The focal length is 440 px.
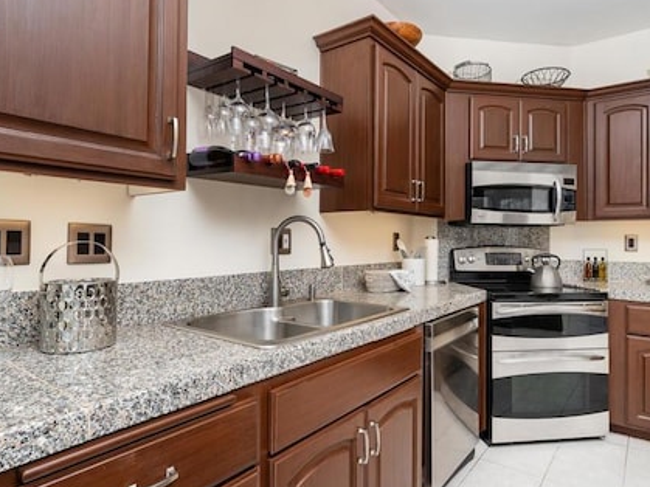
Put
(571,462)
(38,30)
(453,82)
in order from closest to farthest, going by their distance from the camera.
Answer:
(38,30)
(571,462)
(453,82)

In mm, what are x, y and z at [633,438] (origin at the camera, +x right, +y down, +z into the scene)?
(1767, 1112, 2401)

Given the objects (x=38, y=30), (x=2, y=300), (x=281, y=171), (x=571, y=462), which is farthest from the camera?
(x=571, y=462)

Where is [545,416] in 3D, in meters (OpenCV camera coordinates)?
(1.23, 0.96, 2.37)

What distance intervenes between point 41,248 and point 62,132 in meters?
0.41

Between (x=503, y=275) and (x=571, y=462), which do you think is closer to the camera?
(x=571, y=462)

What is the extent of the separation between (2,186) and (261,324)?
3.02 feet

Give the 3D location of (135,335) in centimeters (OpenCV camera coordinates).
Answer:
(-53, 26, 128)

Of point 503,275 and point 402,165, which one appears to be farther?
point 503,275

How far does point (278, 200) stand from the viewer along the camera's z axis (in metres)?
1.94

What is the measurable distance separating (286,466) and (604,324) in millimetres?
2137

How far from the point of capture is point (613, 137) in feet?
8.76

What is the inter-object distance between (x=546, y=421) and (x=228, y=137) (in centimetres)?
223

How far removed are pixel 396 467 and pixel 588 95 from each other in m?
2.58

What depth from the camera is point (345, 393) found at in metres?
1.32

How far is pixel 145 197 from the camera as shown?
1465 millimetres

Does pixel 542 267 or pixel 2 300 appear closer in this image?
pixel 2 300

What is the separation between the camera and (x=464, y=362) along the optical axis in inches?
81.0

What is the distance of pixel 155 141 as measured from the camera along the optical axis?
114 cm

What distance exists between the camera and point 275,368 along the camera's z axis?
109 cm

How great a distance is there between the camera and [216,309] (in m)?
1.66

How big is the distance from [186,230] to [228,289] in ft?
0.91

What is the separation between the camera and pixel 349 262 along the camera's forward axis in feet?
7.75
